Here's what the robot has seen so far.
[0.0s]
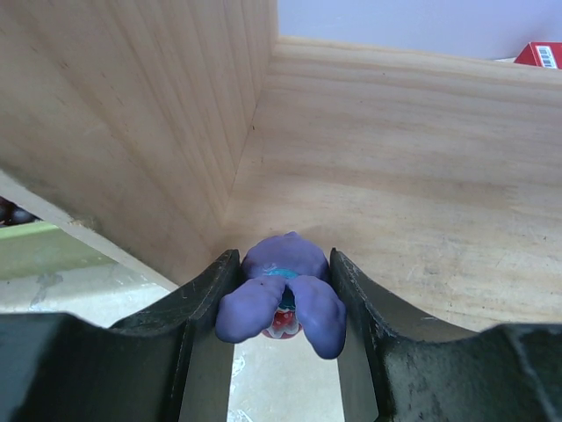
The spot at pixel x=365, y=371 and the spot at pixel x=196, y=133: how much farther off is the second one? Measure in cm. 6.1
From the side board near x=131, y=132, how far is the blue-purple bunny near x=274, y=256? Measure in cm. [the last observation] 6.9
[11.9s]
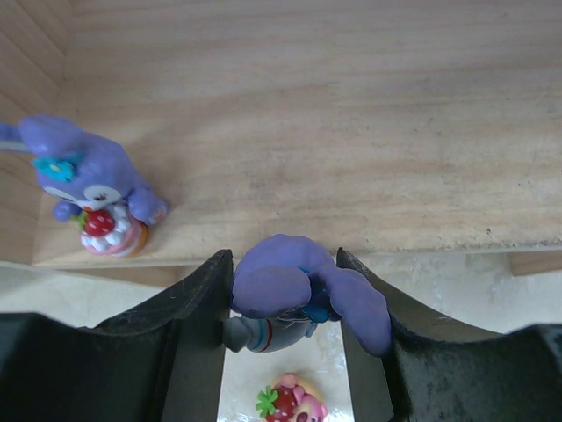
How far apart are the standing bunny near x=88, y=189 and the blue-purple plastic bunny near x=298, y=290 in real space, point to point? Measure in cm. 9.3
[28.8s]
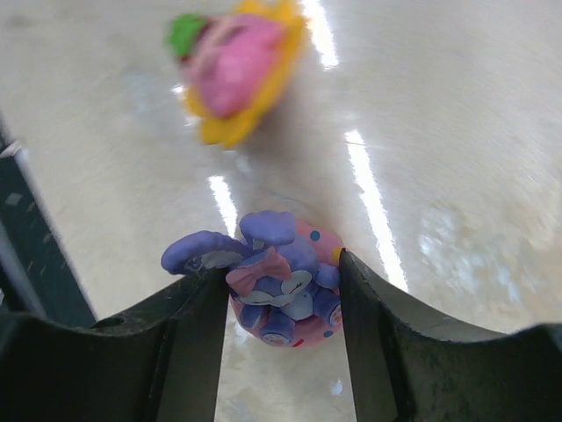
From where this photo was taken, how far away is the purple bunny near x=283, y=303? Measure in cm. 13.1
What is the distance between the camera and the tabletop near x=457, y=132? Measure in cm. 15.9
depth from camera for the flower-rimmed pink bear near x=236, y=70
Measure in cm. 10.5
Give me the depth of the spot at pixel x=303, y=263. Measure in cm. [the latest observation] 12.3
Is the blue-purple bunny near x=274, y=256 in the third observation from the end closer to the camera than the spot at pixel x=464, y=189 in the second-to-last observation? Yes
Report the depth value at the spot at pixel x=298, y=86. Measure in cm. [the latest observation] 15.7
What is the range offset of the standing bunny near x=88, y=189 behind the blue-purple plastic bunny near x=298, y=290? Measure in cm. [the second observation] 2.8
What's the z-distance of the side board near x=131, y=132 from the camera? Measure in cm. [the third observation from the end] 9.5
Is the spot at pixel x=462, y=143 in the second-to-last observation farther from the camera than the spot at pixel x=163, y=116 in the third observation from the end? Yes
